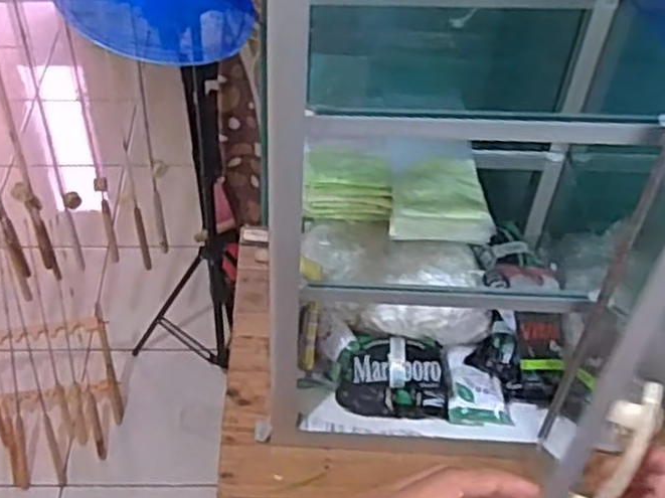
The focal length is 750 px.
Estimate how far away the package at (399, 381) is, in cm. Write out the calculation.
Edges: (336, 378), (450, 378)
True size ~ 13.6 cm
Size in the image = 450 - 336 = 114 px
Distance = focal length * true size / size in the image = 750 * 13.6 / 114 = 89.5 cm
